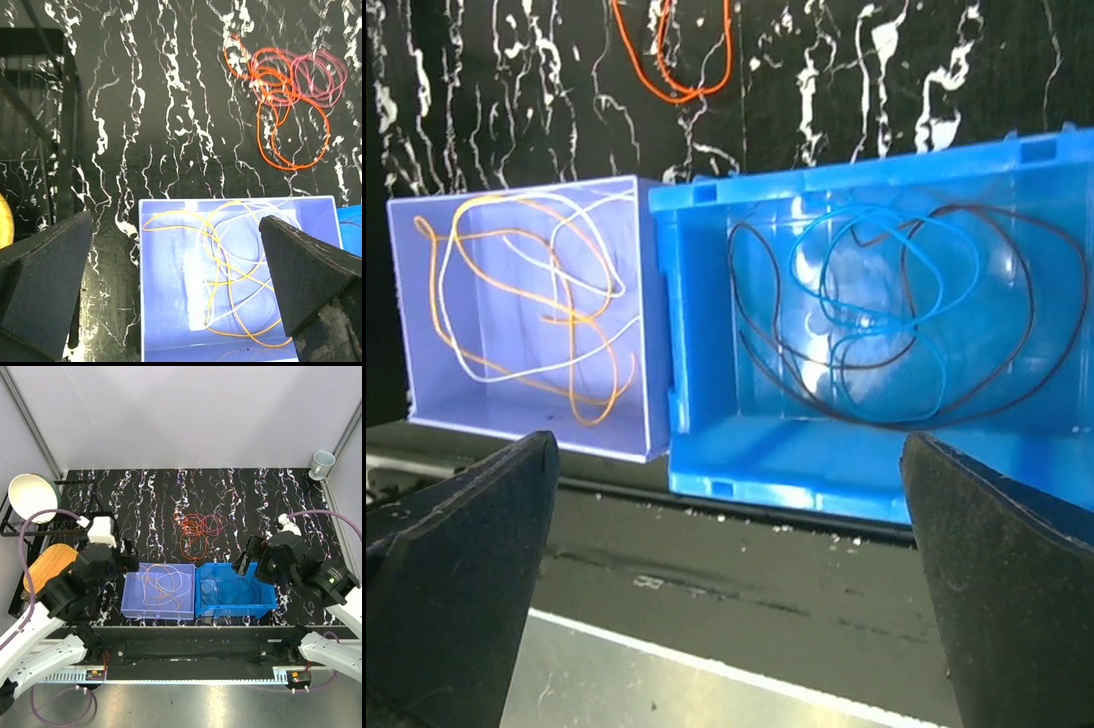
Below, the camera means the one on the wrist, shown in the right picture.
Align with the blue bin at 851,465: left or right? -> Right
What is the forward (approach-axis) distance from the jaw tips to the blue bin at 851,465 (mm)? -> Approximately 74 mm
